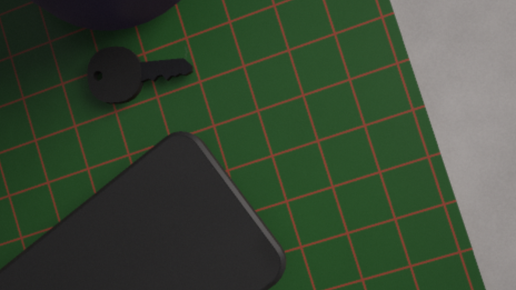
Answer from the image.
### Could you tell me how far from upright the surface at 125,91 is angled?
Around 89 degrees.

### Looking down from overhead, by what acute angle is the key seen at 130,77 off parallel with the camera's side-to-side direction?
Around 3 degrees.

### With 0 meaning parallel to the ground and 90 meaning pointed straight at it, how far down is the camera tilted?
Around 80 degrees.

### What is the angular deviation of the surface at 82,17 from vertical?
Around 0 degrees.

